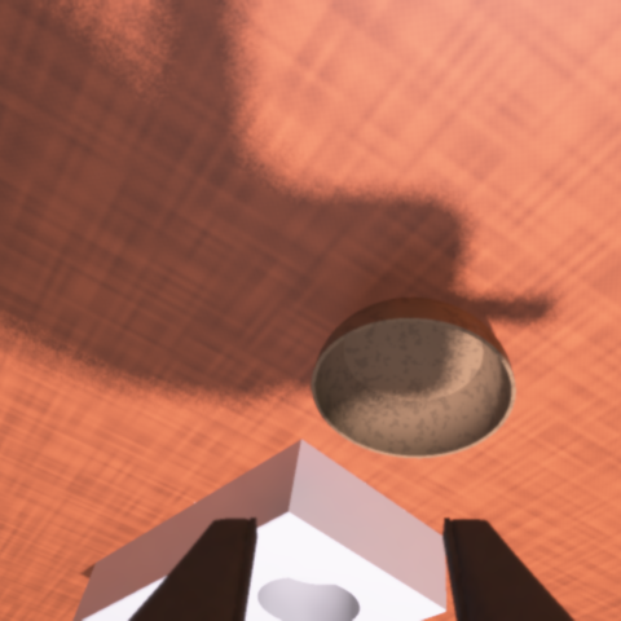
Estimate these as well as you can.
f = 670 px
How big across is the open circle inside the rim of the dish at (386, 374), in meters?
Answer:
0.052
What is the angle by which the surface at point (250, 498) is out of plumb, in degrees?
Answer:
0
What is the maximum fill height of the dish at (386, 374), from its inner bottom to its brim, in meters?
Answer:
0.016
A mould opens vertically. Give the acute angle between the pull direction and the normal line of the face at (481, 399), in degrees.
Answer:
61
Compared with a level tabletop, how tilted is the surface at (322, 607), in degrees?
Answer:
90
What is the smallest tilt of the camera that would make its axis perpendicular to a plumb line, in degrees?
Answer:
49
